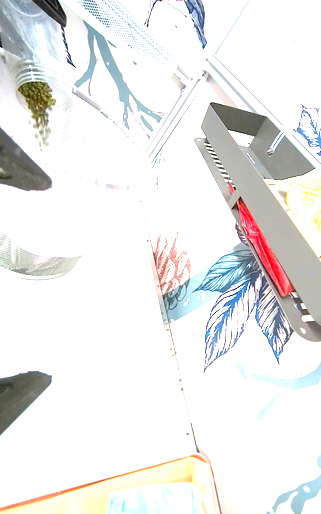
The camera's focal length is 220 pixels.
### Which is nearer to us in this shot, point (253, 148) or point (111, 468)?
point (111, 468)

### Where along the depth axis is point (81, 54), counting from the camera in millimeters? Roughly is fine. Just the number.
658

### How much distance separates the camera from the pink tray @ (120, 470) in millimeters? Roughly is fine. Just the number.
314

